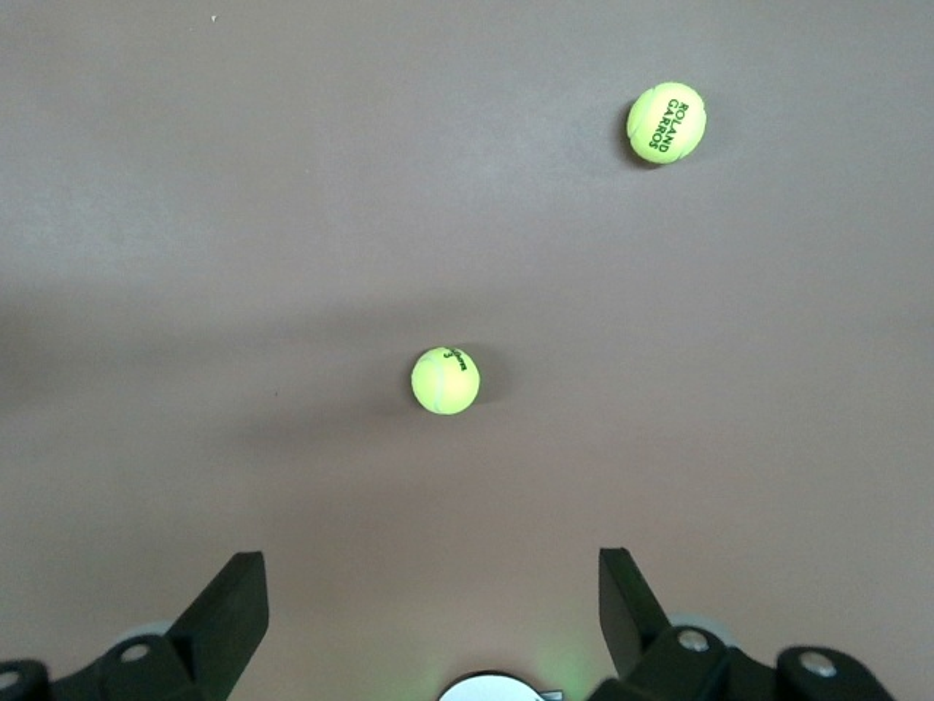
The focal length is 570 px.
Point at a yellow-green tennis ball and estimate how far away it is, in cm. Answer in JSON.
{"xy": [666, 123], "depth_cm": 48.6}
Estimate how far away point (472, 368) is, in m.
0.56
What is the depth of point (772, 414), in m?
0.62
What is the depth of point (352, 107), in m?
0.55
